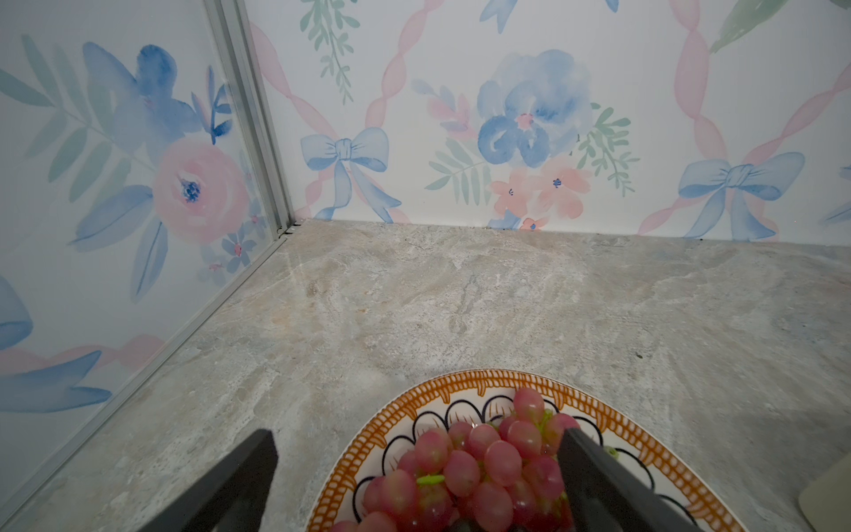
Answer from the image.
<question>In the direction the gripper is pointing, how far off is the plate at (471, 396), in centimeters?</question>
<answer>about 7.2 cm</answer>
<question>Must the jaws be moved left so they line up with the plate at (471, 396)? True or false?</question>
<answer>false</answer>
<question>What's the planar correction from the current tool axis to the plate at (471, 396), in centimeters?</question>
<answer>3.3 cm to the right, 6.3 cm down</answer>
